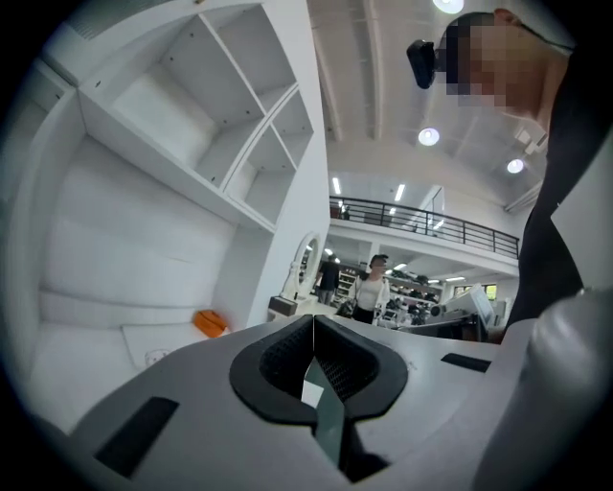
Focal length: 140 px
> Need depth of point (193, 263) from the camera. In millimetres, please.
About 512 millimetres
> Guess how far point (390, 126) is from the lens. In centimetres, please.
About 239.7 centimetres
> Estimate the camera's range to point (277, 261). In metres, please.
About 1.108 metres
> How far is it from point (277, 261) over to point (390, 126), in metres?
About 3.629 metres
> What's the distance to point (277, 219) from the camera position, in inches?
About 23.6 inches
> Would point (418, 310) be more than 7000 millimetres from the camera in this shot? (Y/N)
N
